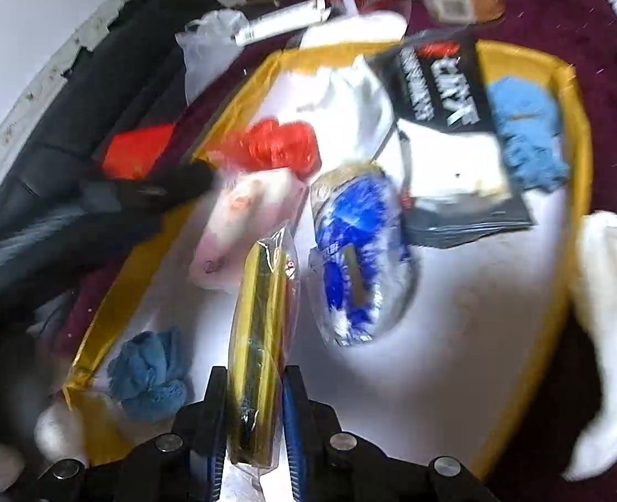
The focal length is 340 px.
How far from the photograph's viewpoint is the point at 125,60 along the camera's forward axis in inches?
36.61

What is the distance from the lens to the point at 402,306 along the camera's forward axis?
15.3cm

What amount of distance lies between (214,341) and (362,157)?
0.137m

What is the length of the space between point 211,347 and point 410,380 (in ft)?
0.377

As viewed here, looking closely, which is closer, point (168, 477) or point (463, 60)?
point (168, 477)

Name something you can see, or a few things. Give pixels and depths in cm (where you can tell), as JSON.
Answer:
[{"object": "pink pack", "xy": [240, 223], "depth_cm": 19.7}, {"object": "black packet", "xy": [446, 85], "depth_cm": 13.8}, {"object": "blue-white packet", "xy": [360, 257], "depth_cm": 14.4}, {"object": "blue cloth", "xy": [148, 370], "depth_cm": 16.6}, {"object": "tray", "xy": [573, 96]}]

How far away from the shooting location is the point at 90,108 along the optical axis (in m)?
0.886

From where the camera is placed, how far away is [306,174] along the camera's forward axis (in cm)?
20.3

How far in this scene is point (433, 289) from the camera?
150 mm

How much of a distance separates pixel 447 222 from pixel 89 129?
1.127 metres

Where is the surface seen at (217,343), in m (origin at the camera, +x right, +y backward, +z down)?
(-0.052, -0.188, 0.053)

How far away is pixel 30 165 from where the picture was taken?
0.790 meters

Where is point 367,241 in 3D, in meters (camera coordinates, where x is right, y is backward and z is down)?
(0.025, -0.144, -0.004)

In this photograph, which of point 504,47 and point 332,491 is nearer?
point 332,491

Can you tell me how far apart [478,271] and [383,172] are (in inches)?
2.47

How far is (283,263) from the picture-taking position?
11.8 cm

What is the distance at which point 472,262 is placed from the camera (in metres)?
0.147

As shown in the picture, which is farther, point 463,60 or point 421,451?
point 463,60
